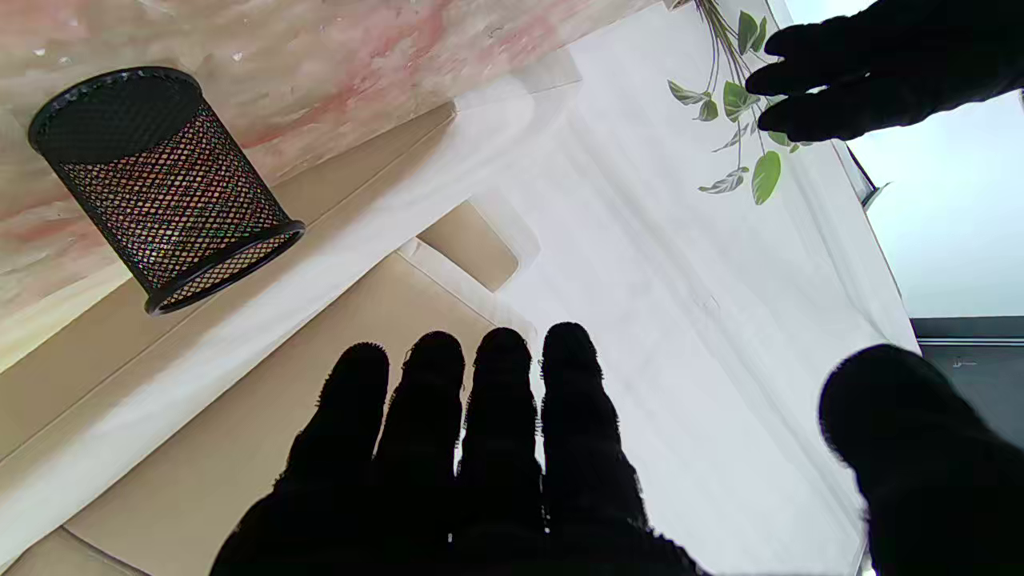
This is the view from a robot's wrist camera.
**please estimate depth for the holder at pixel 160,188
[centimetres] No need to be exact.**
about 21cm

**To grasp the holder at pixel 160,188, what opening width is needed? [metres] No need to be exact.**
about 0.08m

